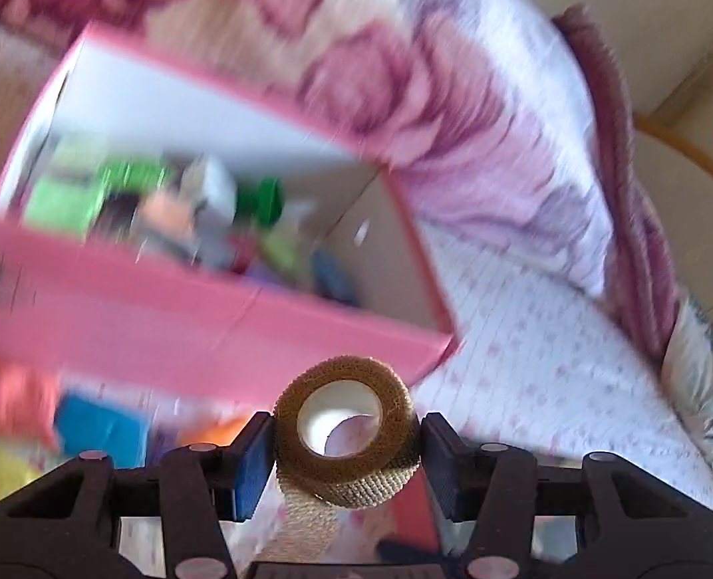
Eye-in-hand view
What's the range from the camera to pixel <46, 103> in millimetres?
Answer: 246 mm
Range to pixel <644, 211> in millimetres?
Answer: 872 mm
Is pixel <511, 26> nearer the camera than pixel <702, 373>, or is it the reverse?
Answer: pixel <511, 26>
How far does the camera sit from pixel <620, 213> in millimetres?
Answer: 813 mm
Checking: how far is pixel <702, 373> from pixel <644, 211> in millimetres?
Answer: 366 mm
